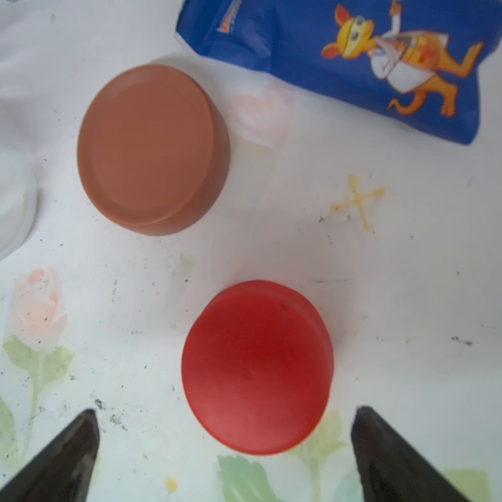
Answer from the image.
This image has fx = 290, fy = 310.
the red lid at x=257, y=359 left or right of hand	Right
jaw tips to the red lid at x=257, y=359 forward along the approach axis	3cm
